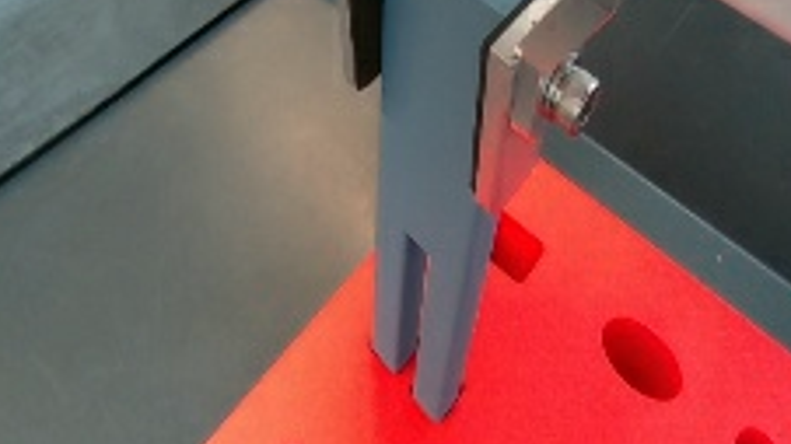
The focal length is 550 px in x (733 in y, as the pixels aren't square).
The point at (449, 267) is one hundred thirty millimetres above the table.
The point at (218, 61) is zero millimetres above the table.
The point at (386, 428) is fifty millimetres above the table.
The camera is two hundred sixty-nine millimetres above the table.
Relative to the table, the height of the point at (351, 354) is fifty millimetres.
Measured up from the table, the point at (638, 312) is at fifty millimetres.
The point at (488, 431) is fifty millimetres above the table.
